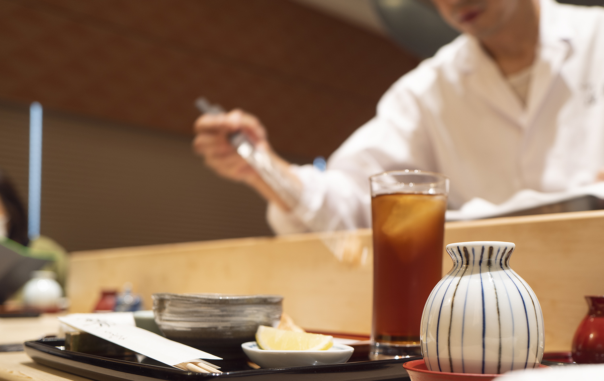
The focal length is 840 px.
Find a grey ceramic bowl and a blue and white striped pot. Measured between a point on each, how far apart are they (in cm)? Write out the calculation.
Grey ceramic bowl: at (215, 319), depth ≈ 73.1 cm
Blue and white striped pot: at (482, 314), depth ≈ 57.3 cm
Gap across the image ≈ 20.1 cm
Depth gap = 73.1 - 57.3 = 15.8 cm
Distance = sqrt(gap across the image^2 + depth gap^2) = sqrt(20.1^2 + 15.8^2) = 25.6 cm
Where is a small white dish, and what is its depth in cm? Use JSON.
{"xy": [296, 355], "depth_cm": 64.9}
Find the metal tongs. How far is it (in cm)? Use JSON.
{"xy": [258, 159], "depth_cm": 142.5}
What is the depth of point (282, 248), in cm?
115.4
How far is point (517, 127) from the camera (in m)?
1.494
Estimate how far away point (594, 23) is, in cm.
150.9
